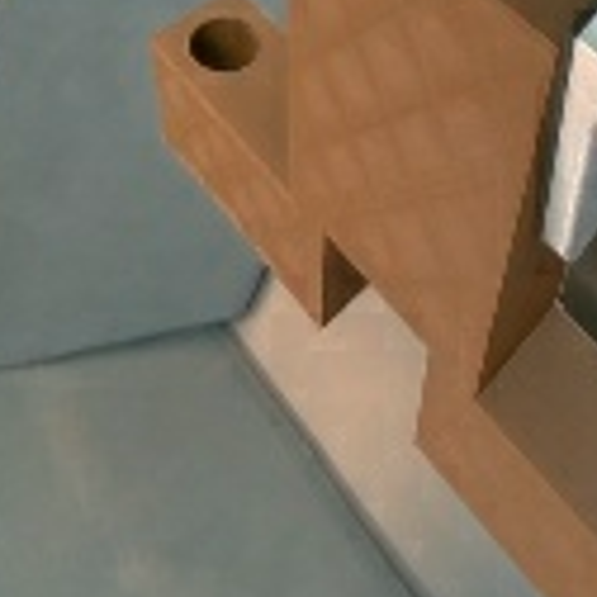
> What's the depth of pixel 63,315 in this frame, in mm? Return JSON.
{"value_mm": 506}
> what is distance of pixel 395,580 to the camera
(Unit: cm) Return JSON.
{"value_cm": 45.8}
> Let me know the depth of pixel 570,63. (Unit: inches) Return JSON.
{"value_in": 4.0}
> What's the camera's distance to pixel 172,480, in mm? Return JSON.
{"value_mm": 493}
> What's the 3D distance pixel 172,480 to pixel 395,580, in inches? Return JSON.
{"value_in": 5.9}
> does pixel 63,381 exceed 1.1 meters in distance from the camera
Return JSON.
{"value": false}
